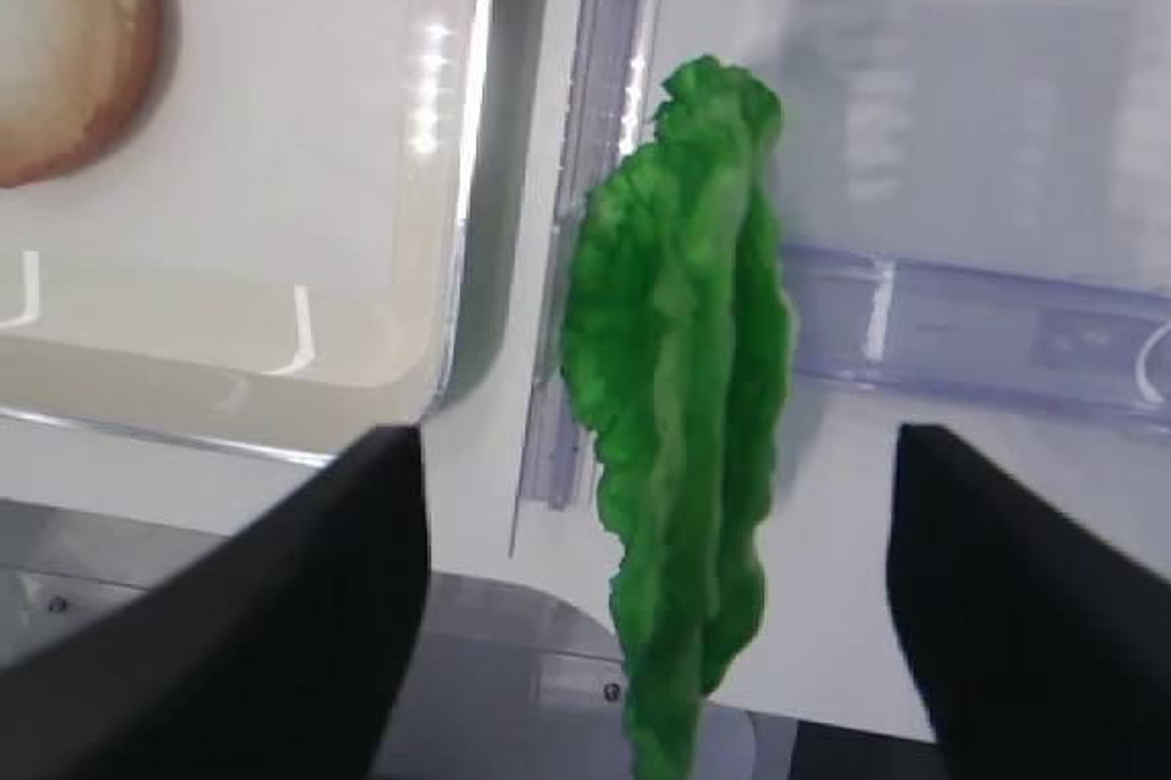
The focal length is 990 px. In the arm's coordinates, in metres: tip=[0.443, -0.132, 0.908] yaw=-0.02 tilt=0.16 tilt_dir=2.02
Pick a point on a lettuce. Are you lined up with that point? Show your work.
Lettuce: at (679, 315)
Going straight down, the gripper lands at: (692, 268)
Gap right in the picture ≈ 0.003 m
Gap up in the picture ≈ 0.019 m, after correcting for the viewing angle (in raw pixels, the point is below the landing spot)
Picture right, in the arm's axes = (cos(yaw), sin(yaw)) = (cos(-0.02), sin(-0.02)) = (1.000, -0.020)
Picture up, in the arm's axes = (-sin(yaw), cos(yaw)) = (0.020, 1.000)
Move = gap right × picture right + gap up × picture up = 0.003 × (1.000, -0.020) + 0.019 × (0.020, 1.000) = (0.003, 0.019) m
Target = tip + move = (0.443, -0.132) + (0.003, 0.019) = (0.446, -0.113) m
Length of the move = √(0.003² + 0.019²) = 0.019 m
Lined up (within 0.02 m)? 0.019 < 0.02, so yes
